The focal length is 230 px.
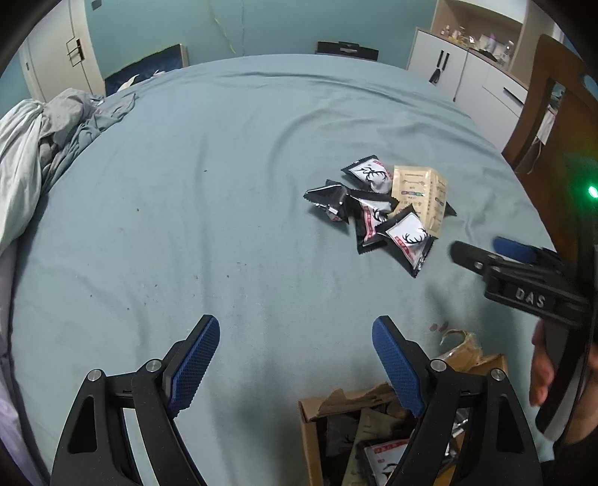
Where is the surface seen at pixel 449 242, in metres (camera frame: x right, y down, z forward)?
(0.195, -0.017, 0.250)

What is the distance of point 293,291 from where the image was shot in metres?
0.215

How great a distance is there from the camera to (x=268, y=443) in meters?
0.149

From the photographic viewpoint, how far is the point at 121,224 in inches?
9.41

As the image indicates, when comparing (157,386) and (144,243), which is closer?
(157,386)

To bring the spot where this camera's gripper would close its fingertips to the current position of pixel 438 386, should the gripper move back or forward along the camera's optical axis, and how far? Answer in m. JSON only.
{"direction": "back", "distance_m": 0.072}

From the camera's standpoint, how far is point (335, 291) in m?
0.217

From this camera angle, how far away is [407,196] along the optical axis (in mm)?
238

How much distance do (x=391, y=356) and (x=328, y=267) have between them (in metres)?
0.145

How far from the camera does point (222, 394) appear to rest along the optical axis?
0.167 metres

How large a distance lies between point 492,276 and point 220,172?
31.2 cm

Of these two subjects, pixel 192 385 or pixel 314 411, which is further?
pixel 314 411

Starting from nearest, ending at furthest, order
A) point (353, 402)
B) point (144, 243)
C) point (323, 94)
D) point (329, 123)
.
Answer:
1. point (353, 402)
2. point (144, 243)
3. point (329, 123)
4. point (323, 94)

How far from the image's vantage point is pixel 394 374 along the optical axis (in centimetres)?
8.2

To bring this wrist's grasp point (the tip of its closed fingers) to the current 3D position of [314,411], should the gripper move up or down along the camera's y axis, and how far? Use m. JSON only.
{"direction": "down", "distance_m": 0.062}

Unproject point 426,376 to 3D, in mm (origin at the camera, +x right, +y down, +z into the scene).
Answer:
(47, 44, 66)

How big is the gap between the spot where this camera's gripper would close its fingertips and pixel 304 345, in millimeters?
77

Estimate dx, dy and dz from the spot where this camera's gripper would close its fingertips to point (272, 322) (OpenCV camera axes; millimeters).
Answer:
(-22, 25, 70)

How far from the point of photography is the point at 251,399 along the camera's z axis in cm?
16.7

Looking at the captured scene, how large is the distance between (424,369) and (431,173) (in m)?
0.226

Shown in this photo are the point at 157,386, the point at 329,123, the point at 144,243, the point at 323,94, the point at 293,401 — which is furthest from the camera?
the point at 323,94

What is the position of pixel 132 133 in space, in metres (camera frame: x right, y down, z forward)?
(-0.345, -0.256, 0.344)

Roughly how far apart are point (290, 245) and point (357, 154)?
7.18 inches

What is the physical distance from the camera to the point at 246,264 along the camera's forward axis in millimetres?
225

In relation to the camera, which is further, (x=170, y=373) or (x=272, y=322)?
(x=272, y=322)

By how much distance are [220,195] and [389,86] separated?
0.559 meters

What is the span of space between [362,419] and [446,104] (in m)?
0.781
